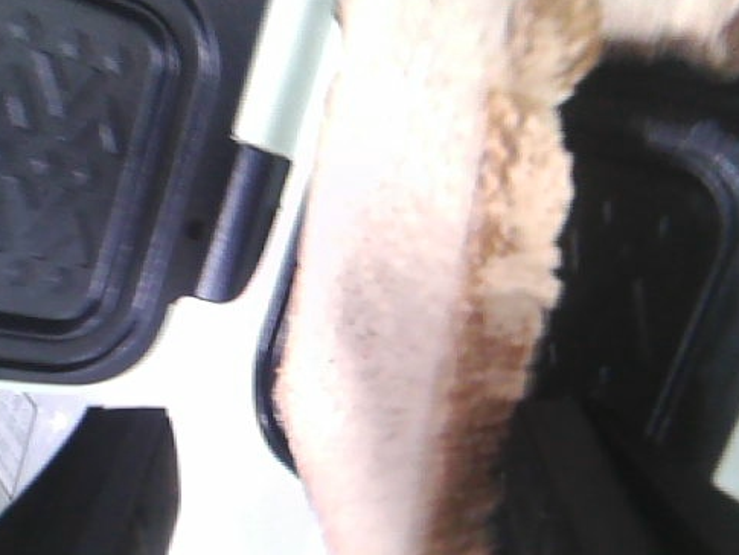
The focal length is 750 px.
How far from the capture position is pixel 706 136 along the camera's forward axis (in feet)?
0.50

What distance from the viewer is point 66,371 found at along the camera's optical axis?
228 mm

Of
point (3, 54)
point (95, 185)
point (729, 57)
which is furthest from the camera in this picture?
point (95, 185)

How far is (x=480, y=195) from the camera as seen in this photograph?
0.11 m

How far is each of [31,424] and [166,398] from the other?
6.92 inches

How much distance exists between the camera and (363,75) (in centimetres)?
13.1

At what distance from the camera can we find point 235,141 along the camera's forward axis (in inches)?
9.23

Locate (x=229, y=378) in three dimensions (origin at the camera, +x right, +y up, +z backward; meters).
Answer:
(-0.064, -0.047, -0.343)

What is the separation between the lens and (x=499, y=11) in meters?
0.11

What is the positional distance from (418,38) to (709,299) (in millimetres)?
76

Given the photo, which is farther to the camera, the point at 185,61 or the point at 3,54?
the point at 185,61

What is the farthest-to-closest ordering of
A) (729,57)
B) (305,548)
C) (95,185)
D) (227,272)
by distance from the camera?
(305,548), (227,272), (95,185), (729,57)

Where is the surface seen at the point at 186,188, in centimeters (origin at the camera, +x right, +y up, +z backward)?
(-5.7, 2.8, -23.2)

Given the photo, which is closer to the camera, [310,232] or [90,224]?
[310,232]

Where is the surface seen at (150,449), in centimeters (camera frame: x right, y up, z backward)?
(-3.1, -2.4, -10.4)

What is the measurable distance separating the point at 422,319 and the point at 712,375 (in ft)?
0.20

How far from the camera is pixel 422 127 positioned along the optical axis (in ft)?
0.40

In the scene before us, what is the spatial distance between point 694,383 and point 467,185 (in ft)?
0.22

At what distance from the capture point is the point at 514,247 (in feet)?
0.38

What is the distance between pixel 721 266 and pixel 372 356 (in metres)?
0.07

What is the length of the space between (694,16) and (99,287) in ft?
0.57

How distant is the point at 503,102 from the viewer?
11.2 centimetres

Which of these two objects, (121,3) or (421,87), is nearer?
(421,87)
